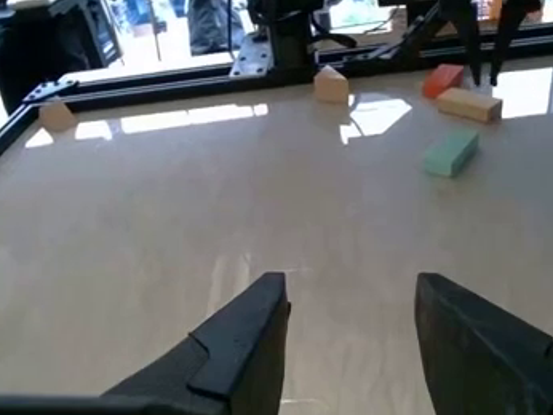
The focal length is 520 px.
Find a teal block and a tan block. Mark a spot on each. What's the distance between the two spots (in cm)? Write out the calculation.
Teal block: at (446, 157), depth ≈ 46.5 cm
Tan block: at (470, 104), depth ≈ 52.5 cm
Gap in the image plane ≈ 7.4 cm
Depth gap = 52.5 - 46.5 = 6.0 cm
Distance = sqrt(gap in the image plane^2 + depth gap^2) = sqrt(7.4^2 + 6.0^2) = 9.5 cm
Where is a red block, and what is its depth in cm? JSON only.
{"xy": [446, 77], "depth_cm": 57.6}
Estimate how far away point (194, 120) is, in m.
0.633
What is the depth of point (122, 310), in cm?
38.1
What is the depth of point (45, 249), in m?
0.457
